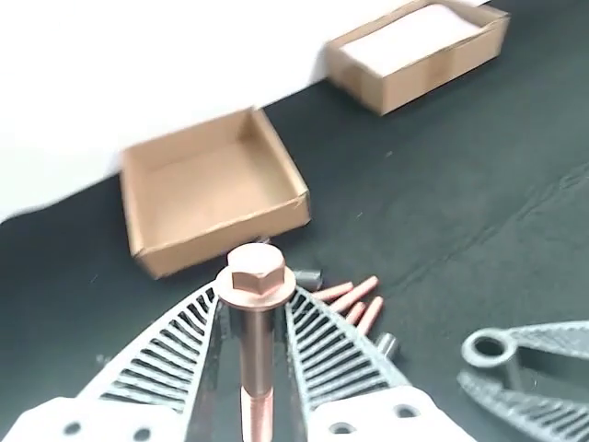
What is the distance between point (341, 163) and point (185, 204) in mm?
177

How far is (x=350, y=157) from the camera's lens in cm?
47.3

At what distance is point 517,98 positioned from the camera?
1.731ft

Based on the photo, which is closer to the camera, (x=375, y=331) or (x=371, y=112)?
(x=375, y=331)

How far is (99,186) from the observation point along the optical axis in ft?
1.556

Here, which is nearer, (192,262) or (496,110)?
(192,262)

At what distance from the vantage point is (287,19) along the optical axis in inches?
19.61

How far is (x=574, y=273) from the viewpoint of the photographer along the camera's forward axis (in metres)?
0.355

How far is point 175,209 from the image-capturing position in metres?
0.427

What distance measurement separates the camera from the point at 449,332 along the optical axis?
326mm

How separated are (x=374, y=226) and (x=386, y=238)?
0.018 metres

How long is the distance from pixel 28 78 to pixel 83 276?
188 mm

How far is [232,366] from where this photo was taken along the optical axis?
0.318 meters

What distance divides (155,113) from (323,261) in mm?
257

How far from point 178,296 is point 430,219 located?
24.6 centimetres

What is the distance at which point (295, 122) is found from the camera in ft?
1.719

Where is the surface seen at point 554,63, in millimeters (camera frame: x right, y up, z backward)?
(369, 208, -576)

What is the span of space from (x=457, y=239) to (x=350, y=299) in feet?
0.405

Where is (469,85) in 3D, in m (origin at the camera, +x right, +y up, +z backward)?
(0.242, 0.170, -0.555)

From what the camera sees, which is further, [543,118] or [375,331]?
[543,118]

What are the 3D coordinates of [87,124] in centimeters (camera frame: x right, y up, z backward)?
(-20.7, 9.3, -43.7)
